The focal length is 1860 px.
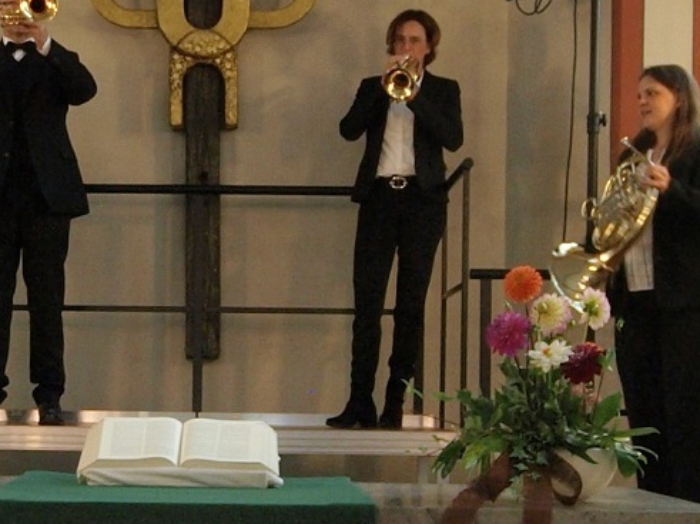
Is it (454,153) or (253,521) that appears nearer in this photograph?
(253,521)

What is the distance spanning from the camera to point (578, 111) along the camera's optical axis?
746cm

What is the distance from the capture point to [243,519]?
315 cm

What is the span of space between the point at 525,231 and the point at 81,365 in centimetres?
199

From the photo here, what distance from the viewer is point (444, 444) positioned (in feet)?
11.8

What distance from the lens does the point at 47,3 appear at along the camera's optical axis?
252 inches

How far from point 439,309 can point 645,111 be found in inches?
89.3

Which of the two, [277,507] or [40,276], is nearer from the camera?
[277,507]

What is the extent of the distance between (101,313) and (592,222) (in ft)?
9.65

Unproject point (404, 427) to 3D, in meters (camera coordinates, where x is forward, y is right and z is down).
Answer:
(6.67, 0.19, 0.59)

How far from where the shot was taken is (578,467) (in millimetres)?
3355

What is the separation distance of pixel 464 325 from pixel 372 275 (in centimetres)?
41

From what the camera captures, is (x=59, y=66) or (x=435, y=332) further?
(x=435, y=332)

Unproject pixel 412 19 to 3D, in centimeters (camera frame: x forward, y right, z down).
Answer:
(664, 22, -87)

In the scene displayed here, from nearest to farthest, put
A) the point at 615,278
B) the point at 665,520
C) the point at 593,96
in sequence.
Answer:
the point at 665,520 < the point at 615,278 < the point at 593,96

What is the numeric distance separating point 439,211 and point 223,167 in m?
1.66

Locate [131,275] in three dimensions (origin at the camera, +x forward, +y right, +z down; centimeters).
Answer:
(812, -94, 6)

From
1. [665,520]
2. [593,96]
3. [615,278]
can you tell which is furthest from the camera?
[593,96]

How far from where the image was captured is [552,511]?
3167mm

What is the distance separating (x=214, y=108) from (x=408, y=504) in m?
4.92

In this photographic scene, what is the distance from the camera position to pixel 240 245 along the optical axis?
810 centimetres

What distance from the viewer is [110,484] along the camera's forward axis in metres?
3.34

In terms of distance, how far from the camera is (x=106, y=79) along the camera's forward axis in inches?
318
